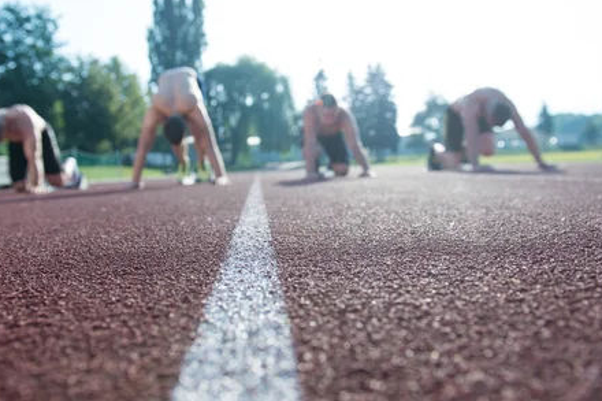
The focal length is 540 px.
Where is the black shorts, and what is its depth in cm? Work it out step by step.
Pixel: (47, 156)
Endpoints: (8, 167), (58, 148)
Apparent span = √((58 − 8)² + (167 − 148)²) = 53 px
Real span ≈ 44.6 cm
Depth = focal length × real span / apparent span = 540 × 44.6 / 53 = 454.4 cm
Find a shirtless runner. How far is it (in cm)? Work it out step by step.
Pixel: (478, 132)
Endpoints: (430, 149), (520, 115)
Apparent span = √((520 − 430)² + (149 − 115)²) = 96 px
Real span ≈ 86.3 cm
Depth = focal length × real span / apparent span = 540 × 86.3 / 96 = 485.4 cm
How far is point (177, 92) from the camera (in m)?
4.007
